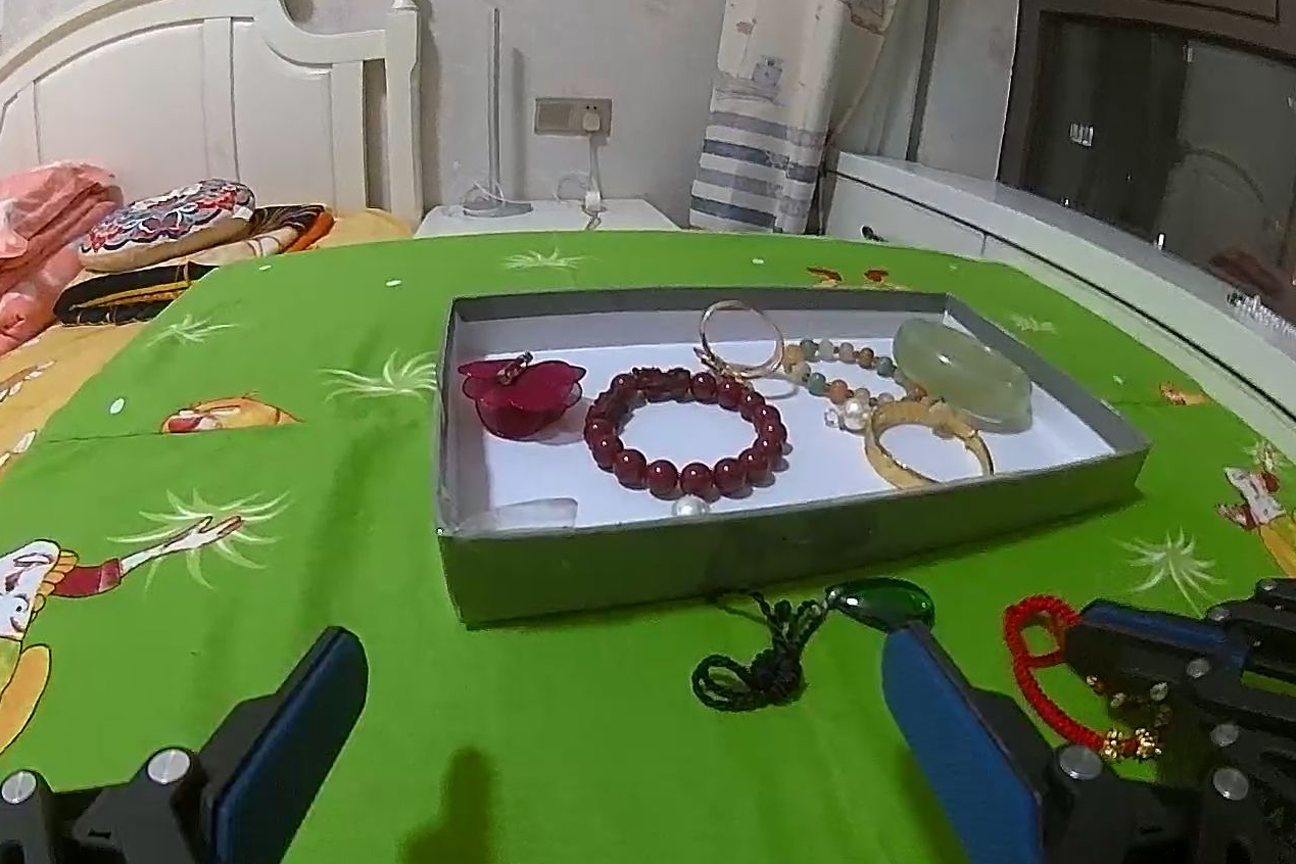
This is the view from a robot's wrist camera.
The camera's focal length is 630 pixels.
The physical width of the red fabric flower at [516, 395] comes out to 0.039 meters.
Weighing the red fabric flower at [516, 395] against the green pendant for camera distance, the nearer is the green pendant.
